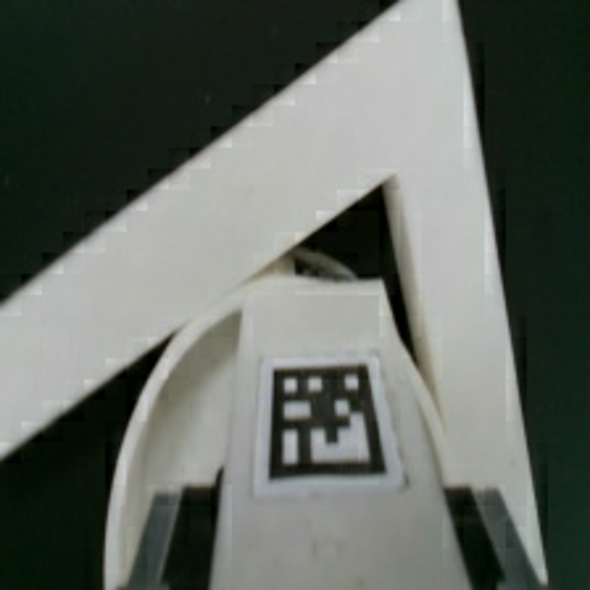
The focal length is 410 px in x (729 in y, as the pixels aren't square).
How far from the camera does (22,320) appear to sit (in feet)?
0.35

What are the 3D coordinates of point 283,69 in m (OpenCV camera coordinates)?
(-0.005, -0.037, 0.123)

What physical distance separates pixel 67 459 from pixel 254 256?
8.8 cm

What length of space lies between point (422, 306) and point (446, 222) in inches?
0.52

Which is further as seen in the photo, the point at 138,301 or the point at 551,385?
the point at 551,385

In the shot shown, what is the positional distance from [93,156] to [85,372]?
4.0cm

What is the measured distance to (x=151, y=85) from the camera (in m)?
0.12

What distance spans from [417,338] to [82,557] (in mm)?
125

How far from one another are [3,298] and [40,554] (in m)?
0.05

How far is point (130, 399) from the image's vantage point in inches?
5.51

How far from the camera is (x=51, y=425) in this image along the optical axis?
0.465 ft

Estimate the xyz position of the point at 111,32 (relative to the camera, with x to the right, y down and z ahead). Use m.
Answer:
(-0.055, -0.042, 0.122)

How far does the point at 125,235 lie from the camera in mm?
103

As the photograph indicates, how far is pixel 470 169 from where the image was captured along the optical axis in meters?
0.10

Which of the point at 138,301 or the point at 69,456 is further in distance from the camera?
the point at 69,456

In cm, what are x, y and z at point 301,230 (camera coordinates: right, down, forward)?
(0.1, -0.8, 10.3)

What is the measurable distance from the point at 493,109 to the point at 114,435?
5.35 inches

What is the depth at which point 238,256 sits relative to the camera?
0.10 meters

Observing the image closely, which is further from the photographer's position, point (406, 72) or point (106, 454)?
point (106, 454)

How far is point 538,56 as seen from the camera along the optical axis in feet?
0.40

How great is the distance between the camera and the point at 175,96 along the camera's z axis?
0.409 feet
